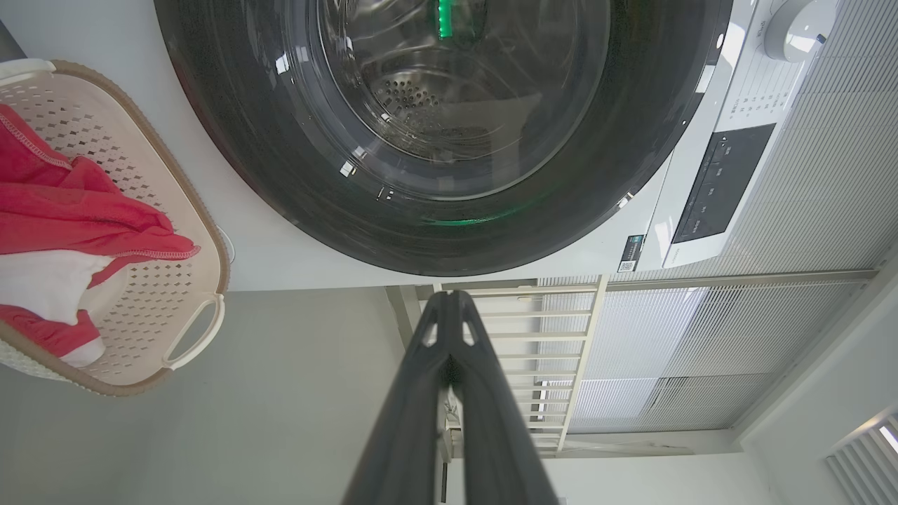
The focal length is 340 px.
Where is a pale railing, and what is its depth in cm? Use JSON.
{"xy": [583, 350], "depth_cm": 173.6}
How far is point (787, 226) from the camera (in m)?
1.388
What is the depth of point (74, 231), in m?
0.280
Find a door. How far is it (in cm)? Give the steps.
Location: (245, 176)
Opposite edges: (211, 138), (680, 138)
Size in the image = 680 − 211 = 469 px
True size ≈ 45.3 cm
Depth = focal length × true size / size in the image = 340 × 45.3 / 469 = 32.8 cm
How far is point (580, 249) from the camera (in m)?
0.449
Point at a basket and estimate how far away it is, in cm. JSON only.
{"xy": [204, 232], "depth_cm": 42.4}
